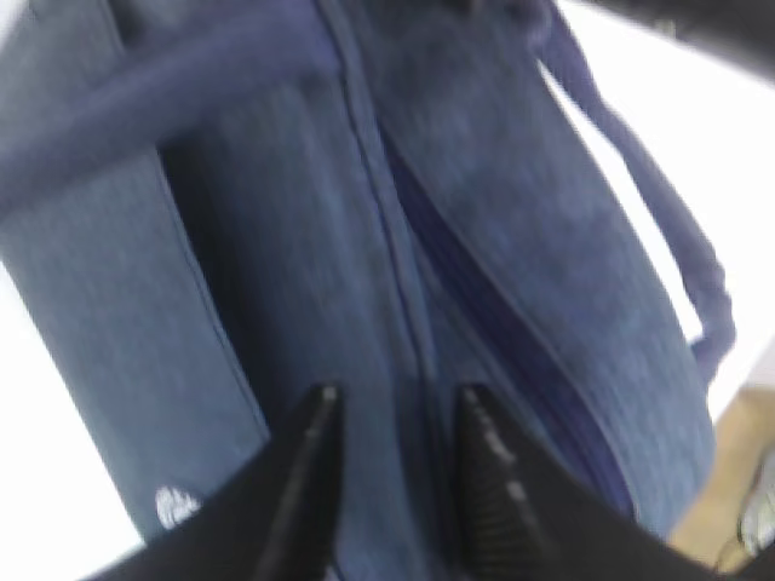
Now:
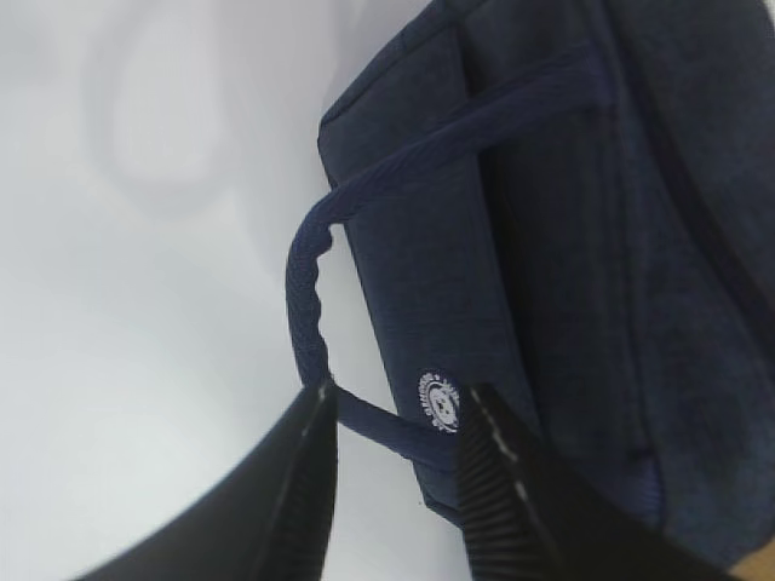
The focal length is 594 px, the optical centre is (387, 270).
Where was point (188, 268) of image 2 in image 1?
out of view
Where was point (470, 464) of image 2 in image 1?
on the gripper
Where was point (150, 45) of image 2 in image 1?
out of view
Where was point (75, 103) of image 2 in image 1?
out of view
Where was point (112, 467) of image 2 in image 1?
out of view
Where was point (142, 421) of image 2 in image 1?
out of view
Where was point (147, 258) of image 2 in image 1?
out of view
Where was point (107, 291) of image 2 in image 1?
out of view
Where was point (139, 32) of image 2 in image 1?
out of view
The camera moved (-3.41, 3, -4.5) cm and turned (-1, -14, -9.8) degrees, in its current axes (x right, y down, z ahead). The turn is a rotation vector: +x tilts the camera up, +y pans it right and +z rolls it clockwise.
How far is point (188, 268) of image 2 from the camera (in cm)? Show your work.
Match in image 1: out of view, so can't triangulate
Depth by eye: about 32.6 cm
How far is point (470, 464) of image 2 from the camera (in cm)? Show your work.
Match in image 1: it moves with the camera, so can't triangulate
Depth by eye: about 10.5 cm
